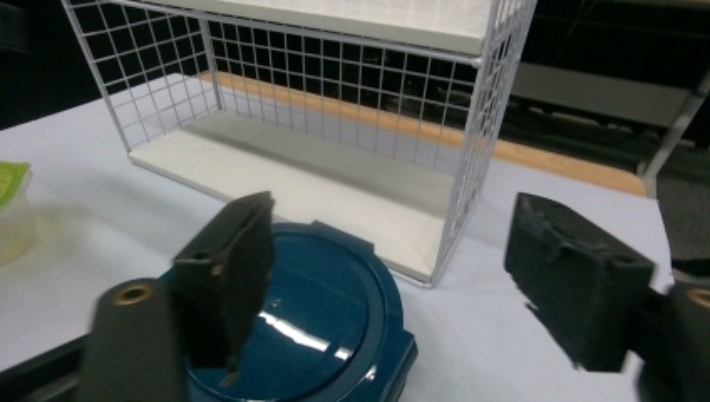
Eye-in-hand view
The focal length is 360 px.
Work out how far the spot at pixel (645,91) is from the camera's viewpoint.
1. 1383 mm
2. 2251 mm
1
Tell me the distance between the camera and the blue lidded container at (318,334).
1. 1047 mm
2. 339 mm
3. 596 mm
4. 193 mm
4
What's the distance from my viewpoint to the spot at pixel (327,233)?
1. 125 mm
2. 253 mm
2
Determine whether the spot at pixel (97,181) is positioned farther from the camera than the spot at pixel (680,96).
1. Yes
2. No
2
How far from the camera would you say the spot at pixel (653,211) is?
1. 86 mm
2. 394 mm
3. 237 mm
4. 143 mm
2
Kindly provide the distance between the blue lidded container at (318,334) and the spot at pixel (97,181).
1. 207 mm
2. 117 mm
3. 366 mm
3
